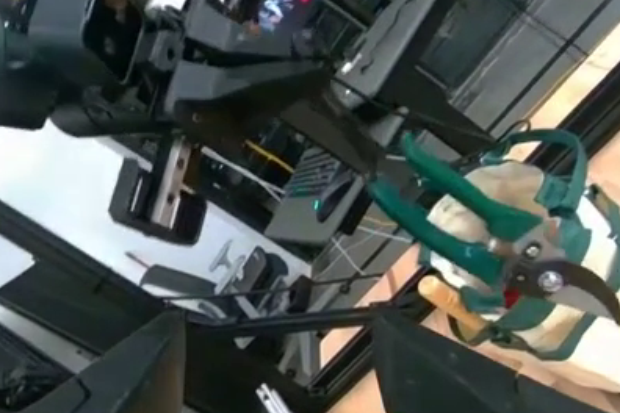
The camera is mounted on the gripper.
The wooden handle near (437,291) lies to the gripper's right.
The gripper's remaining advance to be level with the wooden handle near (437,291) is 24 cm.
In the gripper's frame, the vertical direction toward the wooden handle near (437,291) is down.
